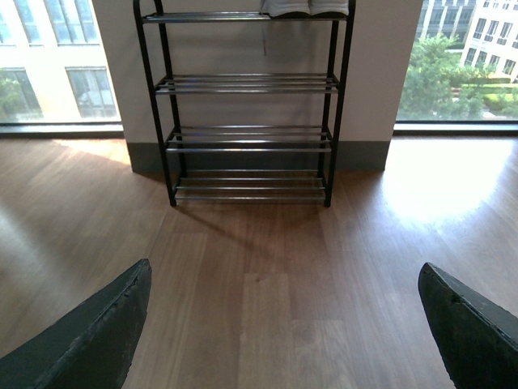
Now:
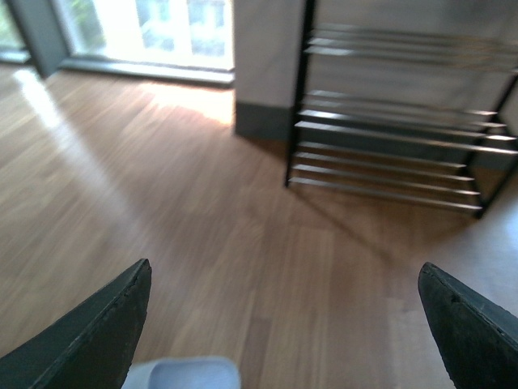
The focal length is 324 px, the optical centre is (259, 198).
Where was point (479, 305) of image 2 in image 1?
on the gripper
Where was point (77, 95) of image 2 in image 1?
out of view
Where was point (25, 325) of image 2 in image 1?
out of view
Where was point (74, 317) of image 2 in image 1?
on the gripper
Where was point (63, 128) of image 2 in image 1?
out of view
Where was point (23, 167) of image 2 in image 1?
out of view
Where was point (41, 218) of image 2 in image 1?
out of view
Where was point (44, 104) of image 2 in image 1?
out of view
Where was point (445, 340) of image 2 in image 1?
on the gripper
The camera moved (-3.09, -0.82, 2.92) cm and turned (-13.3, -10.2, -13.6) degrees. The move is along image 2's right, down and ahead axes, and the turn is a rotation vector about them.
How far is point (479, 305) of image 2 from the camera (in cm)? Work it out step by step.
Same point in image 1: it moves with the camera, so can't triangulate
Estimated depth ~ 7.7 cm
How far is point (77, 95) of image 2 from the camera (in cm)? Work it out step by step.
Same point in image 1: out of view, so can't triangulate
Estimated depth ~ 112.6 cm
